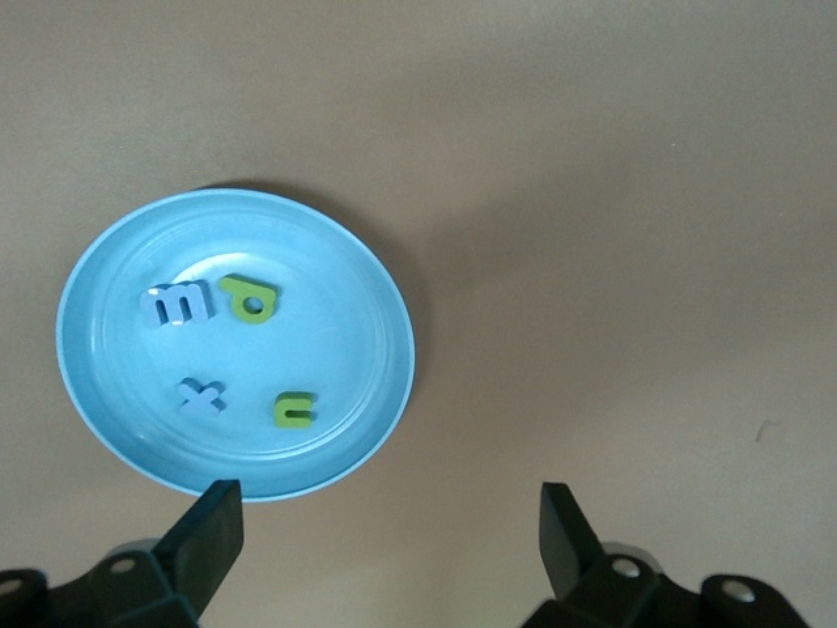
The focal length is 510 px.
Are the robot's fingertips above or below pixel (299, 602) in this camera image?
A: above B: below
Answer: A: above
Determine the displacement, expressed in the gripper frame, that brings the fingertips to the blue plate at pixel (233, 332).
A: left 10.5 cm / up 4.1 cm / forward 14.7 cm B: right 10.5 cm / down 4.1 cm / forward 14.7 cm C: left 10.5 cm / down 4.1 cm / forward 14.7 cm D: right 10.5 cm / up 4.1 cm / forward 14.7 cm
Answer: A: left 10.5 cm / up 4.1 cm / forward 14.7 cm
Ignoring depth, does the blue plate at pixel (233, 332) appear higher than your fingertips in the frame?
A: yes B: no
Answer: A: yes
